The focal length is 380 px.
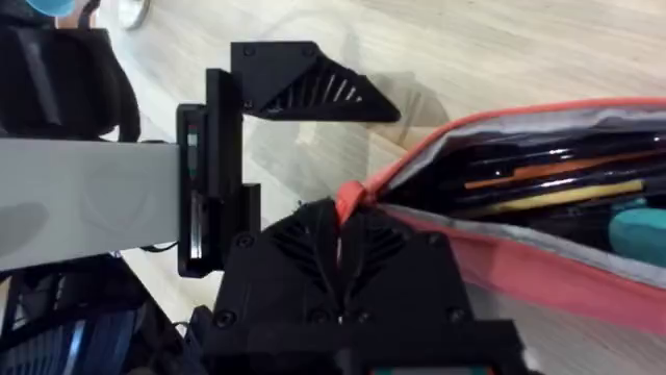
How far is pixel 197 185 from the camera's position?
0.717ft

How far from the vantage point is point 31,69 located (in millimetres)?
199

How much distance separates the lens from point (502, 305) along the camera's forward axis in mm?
267

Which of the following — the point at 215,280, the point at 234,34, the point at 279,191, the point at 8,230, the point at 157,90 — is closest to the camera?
the point at 8,230

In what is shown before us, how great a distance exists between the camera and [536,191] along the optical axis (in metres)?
0.220

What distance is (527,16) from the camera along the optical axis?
25.5 centimetres

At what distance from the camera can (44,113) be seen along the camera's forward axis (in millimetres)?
205

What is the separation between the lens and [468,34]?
27.8 centimetres

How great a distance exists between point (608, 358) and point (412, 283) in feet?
0.627

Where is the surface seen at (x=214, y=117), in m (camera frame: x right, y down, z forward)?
(-0.068, -0.036, 0.211)

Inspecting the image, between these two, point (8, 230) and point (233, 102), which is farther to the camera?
point (233, 102)

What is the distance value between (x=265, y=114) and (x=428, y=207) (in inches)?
4.76

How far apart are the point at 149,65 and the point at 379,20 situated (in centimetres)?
36.9

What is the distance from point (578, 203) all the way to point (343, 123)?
0.638 feet

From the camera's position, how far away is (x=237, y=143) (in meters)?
0.238

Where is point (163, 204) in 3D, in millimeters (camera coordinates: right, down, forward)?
(-95, 12, 209)

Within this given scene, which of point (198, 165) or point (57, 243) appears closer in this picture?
point (57, 243)

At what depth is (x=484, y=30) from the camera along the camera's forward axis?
271 millimetres

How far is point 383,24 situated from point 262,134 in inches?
6.58

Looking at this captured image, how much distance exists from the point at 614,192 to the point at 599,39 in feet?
0.325

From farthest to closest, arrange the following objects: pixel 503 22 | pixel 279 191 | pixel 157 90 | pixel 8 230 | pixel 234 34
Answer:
pixel 157 90 > pixel 234 34 > pixel 279 191 > pixel 503 22 > pixel 8 230

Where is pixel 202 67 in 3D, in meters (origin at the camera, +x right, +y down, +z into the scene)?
(-0.165, -0.140, 0.463)

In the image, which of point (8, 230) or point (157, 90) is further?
point (157, 90)
